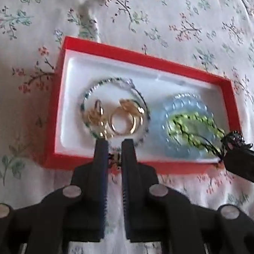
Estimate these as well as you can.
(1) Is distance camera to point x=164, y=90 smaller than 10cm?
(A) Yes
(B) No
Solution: B
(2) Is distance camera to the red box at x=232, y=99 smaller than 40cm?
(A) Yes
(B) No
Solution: A
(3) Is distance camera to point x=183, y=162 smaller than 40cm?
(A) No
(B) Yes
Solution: B
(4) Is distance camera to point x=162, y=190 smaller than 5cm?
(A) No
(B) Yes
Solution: A
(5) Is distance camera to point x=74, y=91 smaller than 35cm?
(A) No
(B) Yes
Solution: B
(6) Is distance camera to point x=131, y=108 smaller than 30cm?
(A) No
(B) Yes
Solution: B
